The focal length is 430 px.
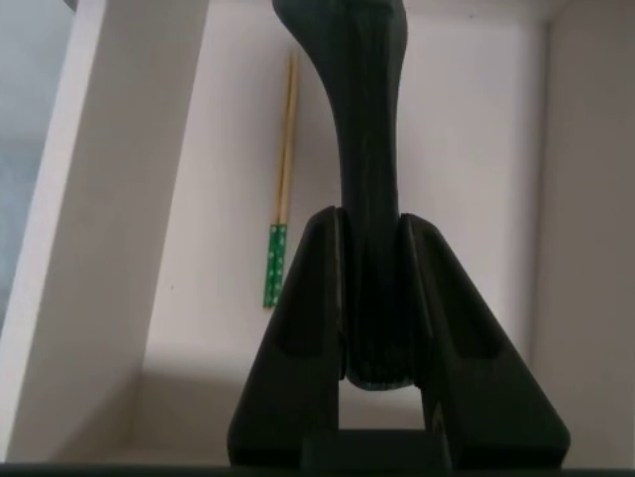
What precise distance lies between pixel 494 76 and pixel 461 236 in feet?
0.53

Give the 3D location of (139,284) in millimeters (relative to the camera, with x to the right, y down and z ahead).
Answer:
(-141, 36, 351)

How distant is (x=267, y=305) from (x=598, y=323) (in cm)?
24.2

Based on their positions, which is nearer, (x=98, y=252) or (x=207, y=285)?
(x=98, y=252)

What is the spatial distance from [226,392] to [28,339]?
0.17 metres

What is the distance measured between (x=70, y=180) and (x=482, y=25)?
382 millimetres

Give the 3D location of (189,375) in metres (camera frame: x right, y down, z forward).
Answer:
(-0.108, 0.116, 0.372)

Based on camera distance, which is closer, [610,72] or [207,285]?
[610,72]

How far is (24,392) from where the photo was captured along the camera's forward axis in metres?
0.24

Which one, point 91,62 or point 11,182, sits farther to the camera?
point 11,182

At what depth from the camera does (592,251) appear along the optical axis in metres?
0.27

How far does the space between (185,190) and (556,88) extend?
1.083 feet

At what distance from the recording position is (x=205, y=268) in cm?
38.2

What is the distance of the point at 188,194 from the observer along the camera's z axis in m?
0.39

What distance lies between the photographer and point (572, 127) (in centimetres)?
31.6

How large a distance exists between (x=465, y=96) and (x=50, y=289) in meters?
0.36

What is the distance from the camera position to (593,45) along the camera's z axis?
0.959 ft

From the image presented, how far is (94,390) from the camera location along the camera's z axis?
1.011 ft

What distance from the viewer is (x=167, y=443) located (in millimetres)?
367

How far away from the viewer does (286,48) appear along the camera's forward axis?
0.42 metres

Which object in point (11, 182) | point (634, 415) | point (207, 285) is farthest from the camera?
point (11, 182)

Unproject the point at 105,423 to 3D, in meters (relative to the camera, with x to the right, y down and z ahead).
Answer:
(-0.157, 0.137, 0.327)

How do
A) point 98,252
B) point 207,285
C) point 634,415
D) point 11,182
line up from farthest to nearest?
point 11,182
point 207,285
point 98,252
point 634,415
